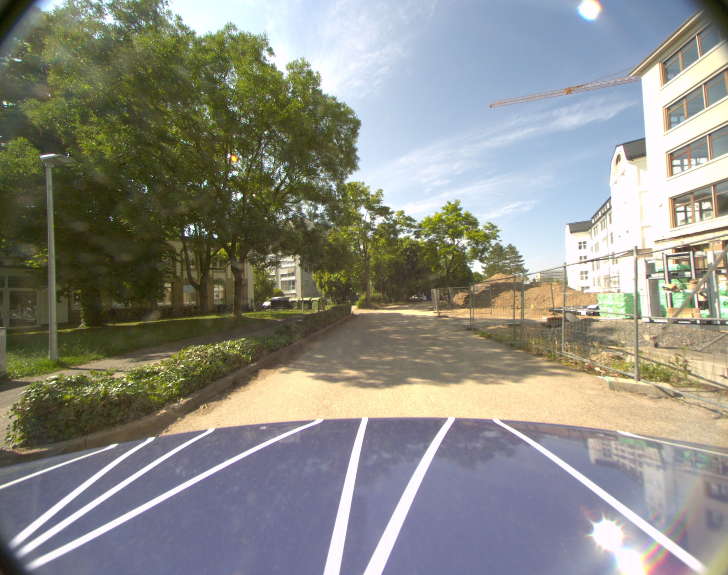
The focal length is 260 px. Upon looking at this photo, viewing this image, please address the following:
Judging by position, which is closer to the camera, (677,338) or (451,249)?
(677,338)

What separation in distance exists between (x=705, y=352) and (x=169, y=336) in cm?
1600

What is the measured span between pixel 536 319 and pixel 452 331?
708cm

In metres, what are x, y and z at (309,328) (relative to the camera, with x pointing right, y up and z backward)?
(-2.07, -1.39, -9.40)

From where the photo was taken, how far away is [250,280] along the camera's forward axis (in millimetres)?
30579

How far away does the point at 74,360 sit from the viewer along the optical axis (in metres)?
6.15

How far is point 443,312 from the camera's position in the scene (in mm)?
21071

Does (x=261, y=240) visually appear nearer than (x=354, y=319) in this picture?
Yes

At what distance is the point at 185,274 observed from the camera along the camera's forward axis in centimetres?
2488

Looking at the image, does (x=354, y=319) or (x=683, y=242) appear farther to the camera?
(x=683, y=242)

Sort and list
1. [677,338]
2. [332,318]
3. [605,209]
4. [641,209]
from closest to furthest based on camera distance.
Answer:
[677,338], [332,318], [641,209], [605,209]

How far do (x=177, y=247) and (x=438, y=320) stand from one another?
973 inches

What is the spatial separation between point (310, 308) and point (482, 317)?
16369 mm

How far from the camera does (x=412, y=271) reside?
1544 inches

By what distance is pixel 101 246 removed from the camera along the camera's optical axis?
881 centimetres

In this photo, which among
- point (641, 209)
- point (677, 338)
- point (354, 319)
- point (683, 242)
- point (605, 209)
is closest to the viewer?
point (677, 338)

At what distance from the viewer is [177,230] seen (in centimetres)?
766

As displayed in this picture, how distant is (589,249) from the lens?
2646 inches

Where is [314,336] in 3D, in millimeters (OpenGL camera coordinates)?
(-1894, -1722, -9566)

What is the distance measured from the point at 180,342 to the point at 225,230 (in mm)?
4389

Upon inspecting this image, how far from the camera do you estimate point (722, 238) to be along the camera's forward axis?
17.7 metres

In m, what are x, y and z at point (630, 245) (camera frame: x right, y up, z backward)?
(33.23, 5.65, -32.06)

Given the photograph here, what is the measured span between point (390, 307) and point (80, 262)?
23.5 meters
